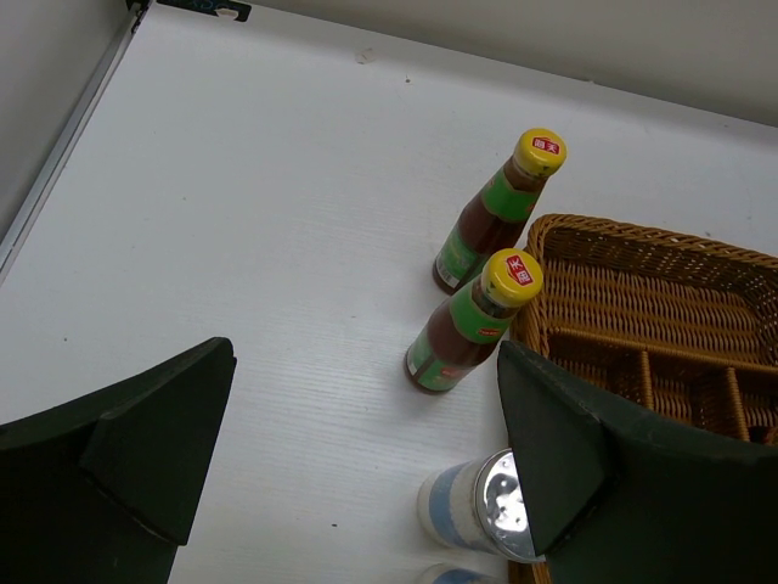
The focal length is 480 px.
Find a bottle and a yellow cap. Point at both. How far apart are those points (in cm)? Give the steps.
Bottle: at (490, 225), depth ~ 37.2 cm
Yellow cap: at (541, 151), depth ~ 31.2 cm
Difference across the image ~ 4.4 cm
Depth difference = 37.2 - 31.2 = 6.0 cm
Distance = sqrt(difference across the image**2 + depth difference**2) = sqrt(4.4**2 + 6.0**2) = 7.4 cm
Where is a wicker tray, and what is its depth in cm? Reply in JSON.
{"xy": [663, 316], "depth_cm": 49.1}
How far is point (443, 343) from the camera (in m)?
0.341
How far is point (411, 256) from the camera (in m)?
0.484
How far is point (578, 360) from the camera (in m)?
0.446
